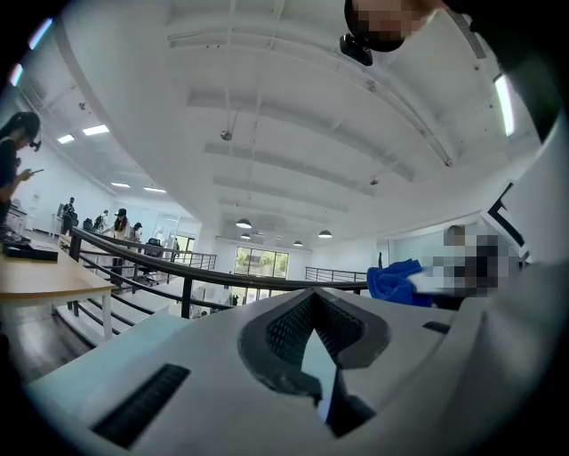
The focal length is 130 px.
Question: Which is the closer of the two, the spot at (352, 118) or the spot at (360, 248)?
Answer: The spot at (352, 118)

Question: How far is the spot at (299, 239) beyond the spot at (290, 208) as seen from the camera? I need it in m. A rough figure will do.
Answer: 1.3 m

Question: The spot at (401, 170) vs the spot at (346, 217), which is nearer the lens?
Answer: The spot at (401, 170)

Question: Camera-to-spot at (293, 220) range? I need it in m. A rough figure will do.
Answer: 6.6 m

